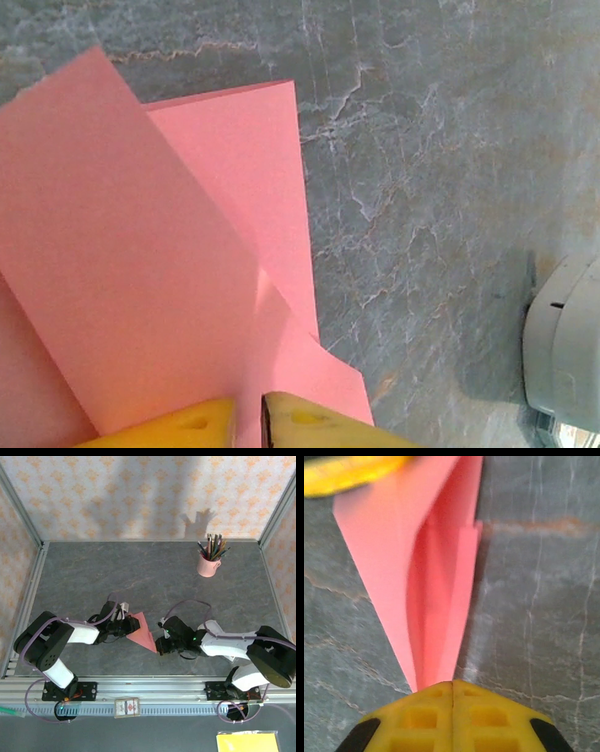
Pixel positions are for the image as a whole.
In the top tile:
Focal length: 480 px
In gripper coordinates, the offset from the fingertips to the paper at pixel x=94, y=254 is 0.9 in to the left, 1.6 in up and 0.3 in back.
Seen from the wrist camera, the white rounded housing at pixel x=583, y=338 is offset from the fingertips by 7.1 in to the right.
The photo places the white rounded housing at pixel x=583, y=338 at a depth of 9.9 in.
